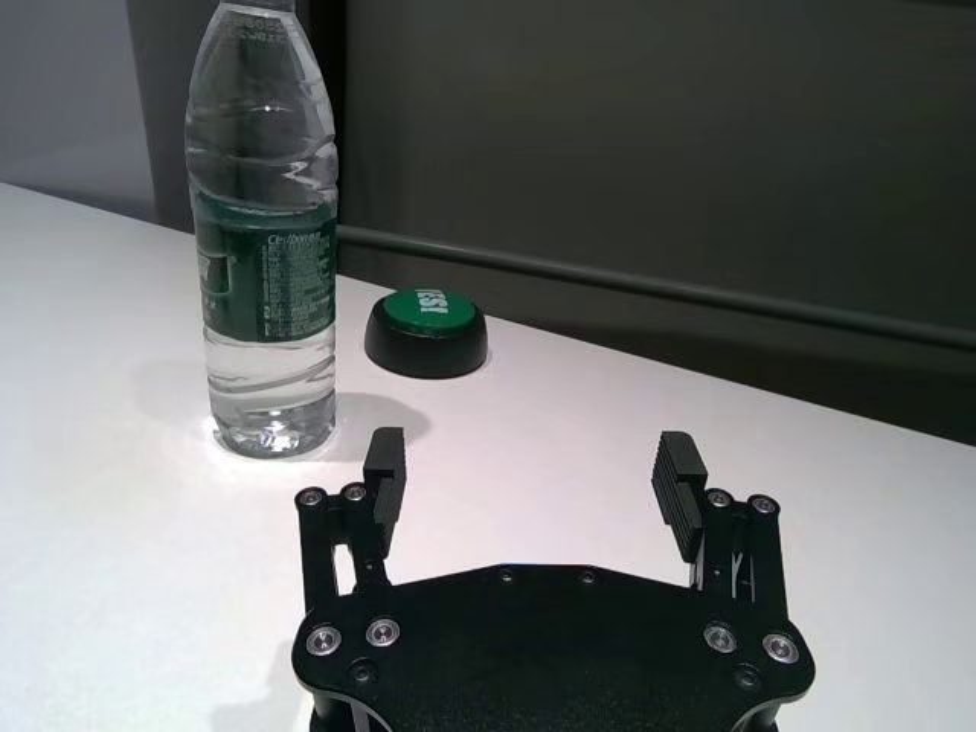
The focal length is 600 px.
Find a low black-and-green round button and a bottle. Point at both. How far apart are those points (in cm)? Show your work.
Low black-and-green round button: at (424, 334), depth ≈ 39.3 cm
Bottle: at (263, 163), depth ≈ 22.8 cm
Difference across the image ≈ 7.0 cm
Depth difference = 39.3 - 22.8 = 16.5 cm
Straight-line distance = √(difference across the image² + depth difference²) = √(7.0² + 16.5²) = 17.9 cm
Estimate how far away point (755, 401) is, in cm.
43.1
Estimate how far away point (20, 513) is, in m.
0.255
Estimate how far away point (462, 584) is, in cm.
11.1
